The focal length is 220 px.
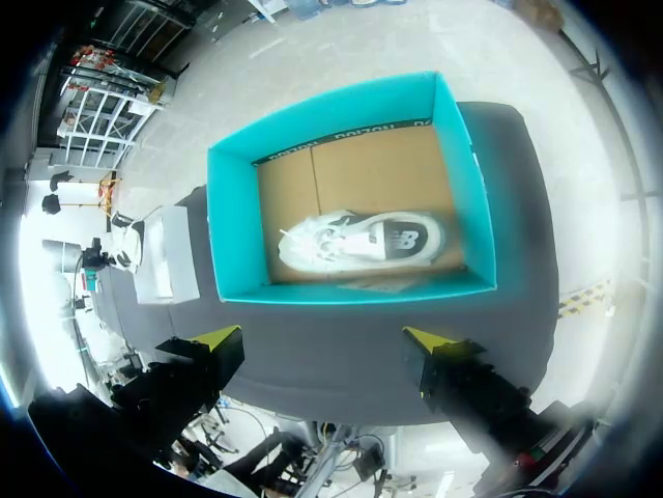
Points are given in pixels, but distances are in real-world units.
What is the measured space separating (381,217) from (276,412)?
62.6 cm

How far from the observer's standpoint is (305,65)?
3.967 feet

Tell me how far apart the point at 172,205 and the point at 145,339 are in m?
0.942

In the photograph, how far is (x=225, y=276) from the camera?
1.166 ft

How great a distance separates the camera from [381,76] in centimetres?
102.7

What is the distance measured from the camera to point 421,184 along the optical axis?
348 mm

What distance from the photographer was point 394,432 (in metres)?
0.843

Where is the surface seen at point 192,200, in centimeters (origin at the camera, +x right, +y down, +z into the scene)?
(-41.3, -15.5, 58.3)

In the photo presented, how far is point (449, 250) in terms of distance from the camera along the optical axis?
1.101 feet

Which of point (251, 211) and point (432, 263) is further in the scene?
point (251, 211)

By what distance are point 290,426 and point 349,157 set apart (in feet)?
4.979

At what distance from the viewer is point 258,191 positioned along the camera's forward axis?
47.0 centimetres

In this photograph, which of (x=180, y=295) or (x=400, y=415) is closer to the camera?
(x=400, y=415)

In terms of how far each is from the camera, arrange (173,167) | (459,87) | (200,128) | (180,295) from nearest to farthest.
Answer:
(180,295), (459,87), (200,128), (173,167)

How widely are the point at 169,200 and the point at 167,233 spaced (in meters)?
1.880

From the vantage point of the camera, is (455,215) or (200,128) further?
(200,128)

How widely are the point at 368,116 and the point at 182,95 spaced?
299.1 centimetres

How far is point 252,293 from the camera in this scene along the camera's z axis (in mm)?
373

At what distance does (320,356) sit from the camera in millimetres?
448

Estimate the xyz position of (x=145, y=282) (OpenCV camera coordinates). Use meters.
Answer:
(-0.731, 0.132, 0.667)

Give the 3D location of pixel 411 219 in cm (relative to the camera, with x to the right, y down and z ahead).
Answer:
(11.9, -4.2, 27.9)

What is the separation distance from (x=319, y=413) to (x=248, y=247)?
18.13 inches

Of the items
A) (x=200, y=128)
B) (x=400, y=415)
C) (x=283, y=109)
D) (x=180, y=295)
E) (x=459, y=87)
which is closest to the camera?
(x=283, y=109)
